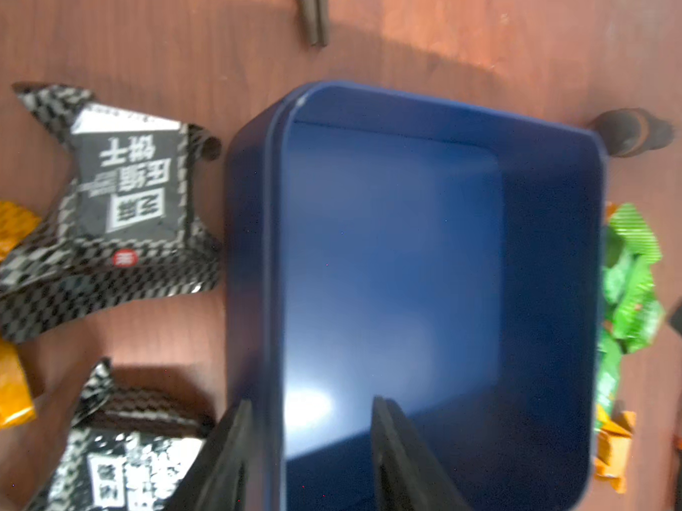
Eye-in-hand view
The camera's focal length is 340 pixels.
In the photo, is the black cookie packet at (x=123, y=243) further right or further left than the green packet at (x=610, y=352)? left
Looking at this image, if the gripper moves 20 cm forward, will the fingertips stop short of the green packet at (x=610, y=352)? no
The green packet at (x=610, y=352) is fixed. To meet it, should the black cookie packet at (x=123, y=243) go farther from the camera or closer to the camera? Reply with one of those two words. farther
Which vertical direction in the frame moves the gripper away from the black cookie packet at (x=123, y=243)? down
